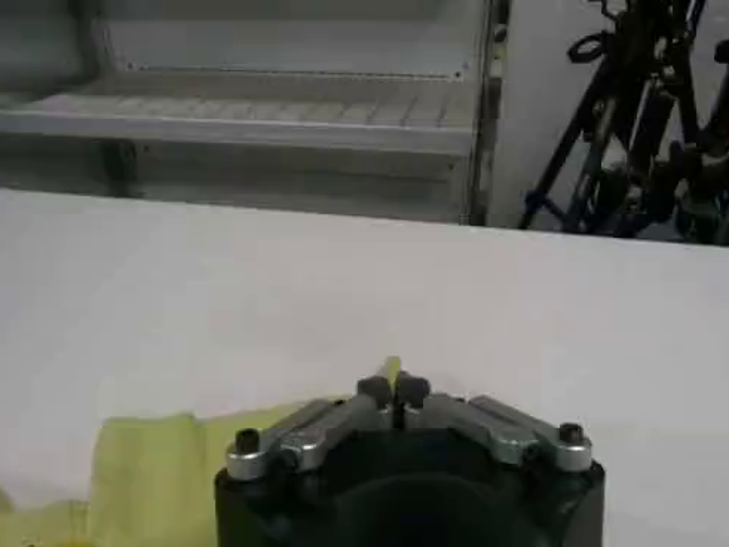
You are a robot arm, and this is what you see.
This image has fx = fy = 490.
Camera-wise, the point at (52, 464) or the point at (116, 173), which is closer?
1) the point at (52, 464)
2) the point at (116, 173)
1
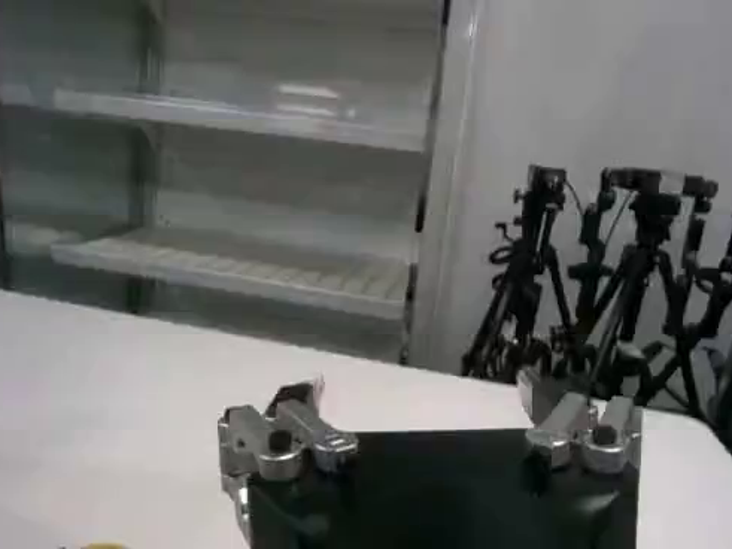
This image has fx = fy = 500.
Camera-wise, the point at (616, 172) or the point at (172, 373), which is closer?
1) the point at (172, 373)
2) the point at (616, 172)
1
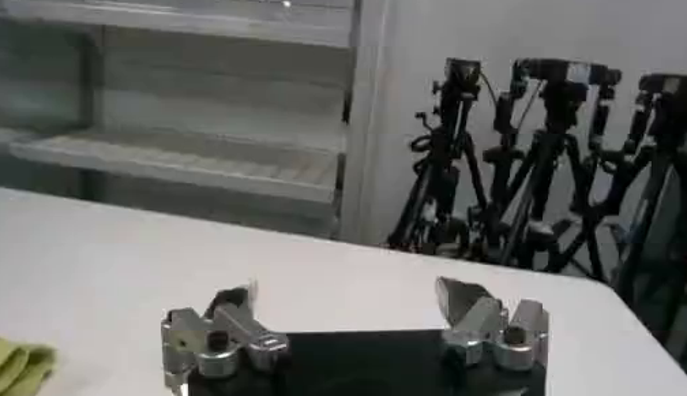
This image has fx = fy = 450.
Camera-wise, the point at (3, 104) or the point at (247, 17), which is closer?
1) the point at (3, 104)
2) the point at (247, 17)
1
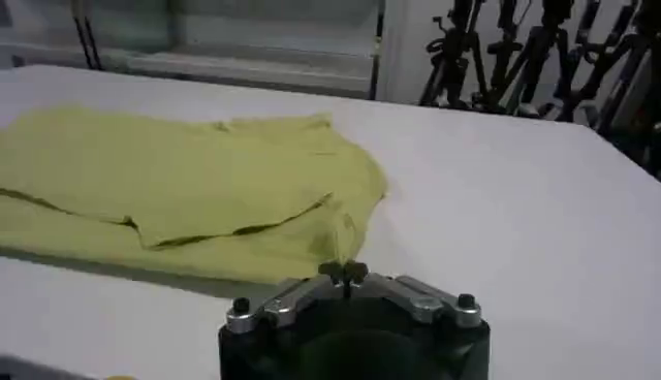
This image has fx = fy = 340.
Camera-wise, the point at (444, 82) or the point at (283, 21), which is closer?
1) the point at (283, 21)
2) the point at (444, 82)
2
